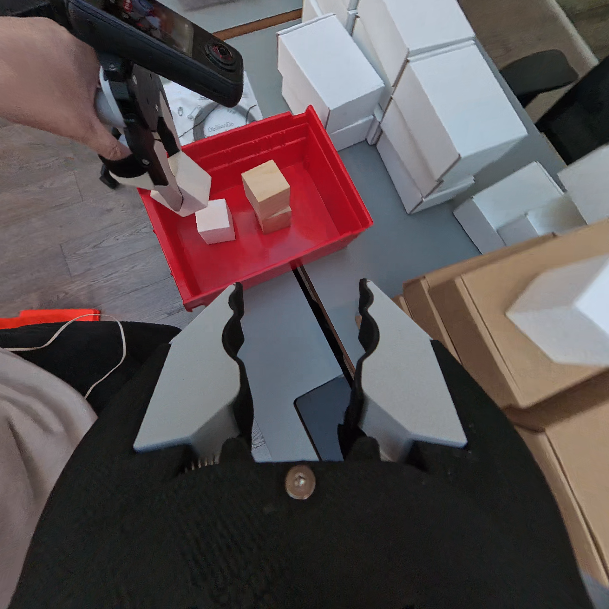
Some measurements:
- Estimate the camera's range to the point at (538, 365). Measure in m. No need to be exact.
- 0.18 m
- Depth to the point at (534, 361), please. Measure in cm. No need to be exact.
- 19 cm
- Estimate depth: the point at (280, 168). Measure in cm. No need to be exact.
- 47 cm
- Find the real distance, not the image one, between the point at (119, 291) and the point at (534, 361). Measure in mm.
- 1364 mm
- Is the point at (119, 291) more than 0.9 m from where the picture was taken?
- yes
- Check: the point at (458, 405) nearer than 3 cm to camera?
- no
